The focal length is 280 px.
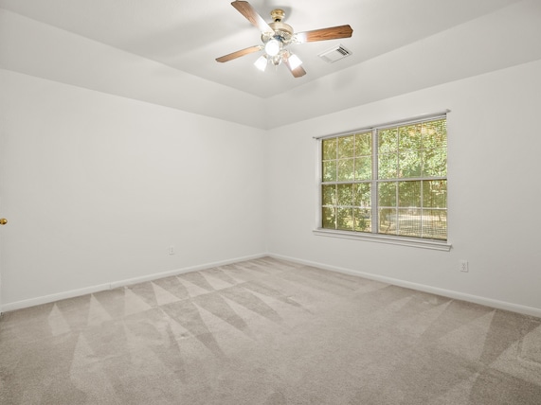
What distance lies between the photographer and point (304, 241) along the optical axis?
16.7 ft

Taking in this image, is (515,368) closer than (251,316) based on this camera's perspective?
Yes

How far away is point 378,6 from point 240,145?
10.4 feet

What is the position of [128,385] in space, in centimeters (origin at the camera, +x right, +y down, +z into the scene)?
(-92, 119, 182)

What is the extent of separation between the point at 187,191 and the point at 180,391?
3.18 metres

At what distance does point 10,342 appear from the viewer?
233cm

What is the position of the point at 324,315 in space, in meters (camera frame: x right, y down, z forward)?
(0.55, 1.16, 2.92)

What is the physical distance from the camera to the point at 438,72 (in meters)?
3.39

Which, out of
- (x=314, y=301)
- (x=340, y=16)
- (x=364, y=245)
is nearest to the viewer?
(x=340, y=16)

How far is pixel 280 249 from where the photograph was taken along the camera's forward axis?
217 inches

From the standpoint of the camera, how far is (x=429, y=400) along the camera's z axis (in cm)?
172

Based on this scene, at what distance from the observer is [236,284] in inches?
154

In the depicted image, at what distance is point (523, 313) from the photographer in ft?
9.80

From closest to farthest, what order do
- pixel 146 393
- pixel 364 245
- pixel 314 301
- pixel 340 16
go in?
pixel 146 393 → pixel 340 16 → pixel 314 301 → pixel 364 245

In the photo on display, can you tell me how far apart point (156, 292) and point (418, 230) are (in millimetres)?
3555

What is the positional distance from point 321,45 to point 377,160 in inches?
74.6

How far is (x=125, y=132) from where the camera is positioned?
3.85 metres

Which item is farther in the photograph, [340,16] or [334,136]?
[334,136]

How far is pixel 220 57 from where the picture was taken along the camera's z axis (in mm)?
3117

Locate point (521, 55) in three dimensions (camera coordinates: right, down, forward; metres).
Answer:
(2.52, -1.48, 2.92)

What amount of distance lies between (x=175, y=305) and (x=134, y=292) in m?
0.77

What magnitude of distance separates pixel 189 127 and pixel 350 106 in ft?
8.32

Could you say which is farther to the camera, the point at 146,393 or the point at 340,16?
the point at 340,16
